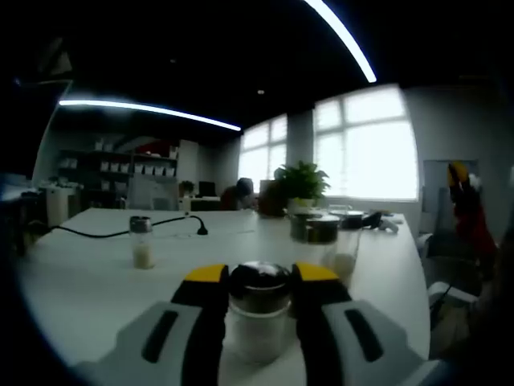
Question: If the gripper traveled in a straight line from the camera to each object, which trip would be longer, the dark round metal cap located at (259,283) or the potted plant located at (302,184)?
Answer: the potted plant

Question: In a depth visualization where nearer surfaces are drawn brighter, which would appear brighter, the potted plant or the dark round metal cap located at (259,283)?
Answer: the dark round metal cap

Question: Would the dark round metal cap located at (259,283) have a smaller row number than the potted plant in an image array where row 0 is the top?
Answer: no

